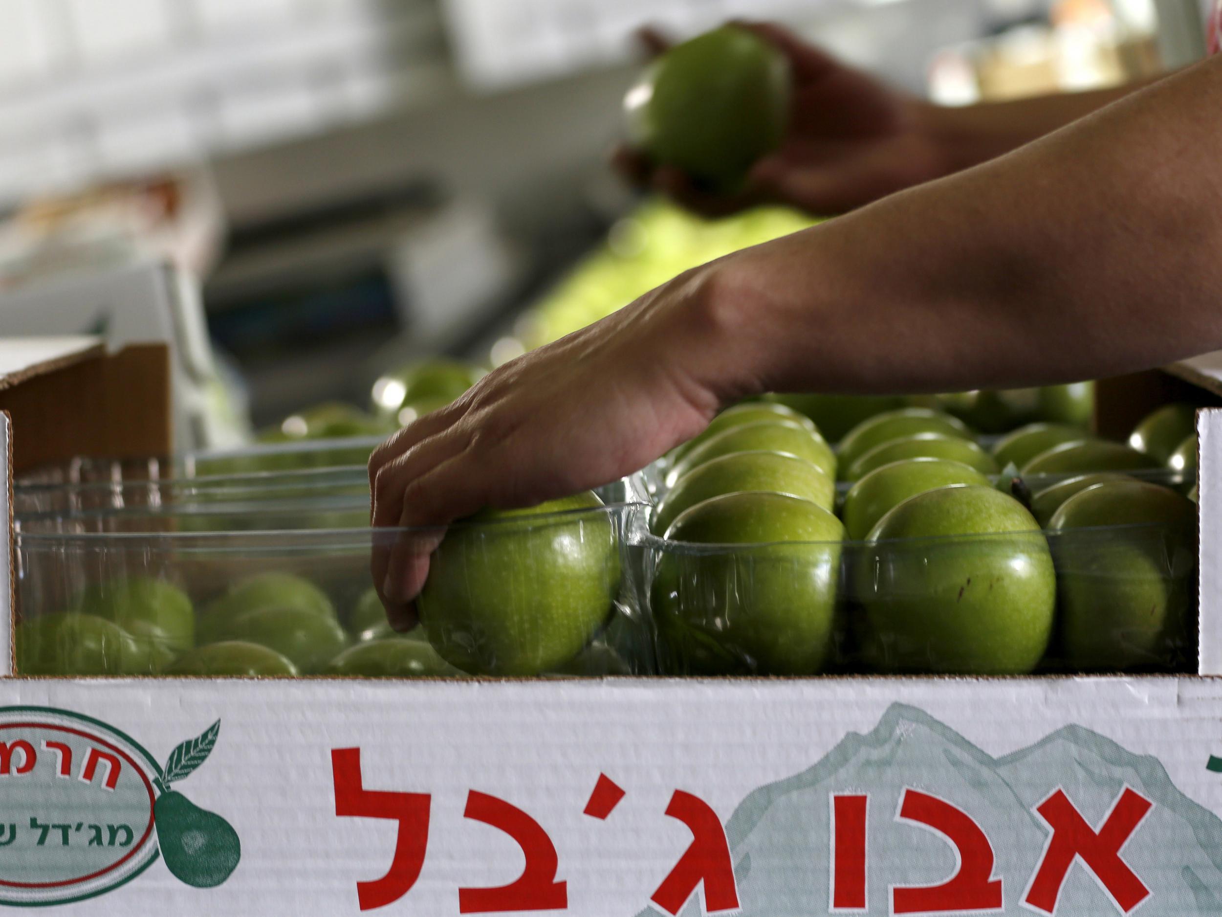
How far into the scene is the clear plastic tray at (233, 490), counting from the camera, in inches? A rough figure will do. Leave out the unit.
32

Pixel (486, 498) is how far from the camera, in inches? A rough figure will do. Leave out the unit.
25

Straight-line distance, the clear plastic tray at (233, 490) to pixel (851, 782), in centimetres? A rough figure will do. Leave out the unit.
34

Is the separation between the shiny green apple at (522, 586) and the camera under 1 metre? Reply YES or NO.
YES

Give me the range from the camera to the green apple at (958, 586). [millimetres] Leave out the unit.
653

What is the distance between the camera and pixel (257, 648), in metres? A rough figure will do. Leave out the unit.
0.71

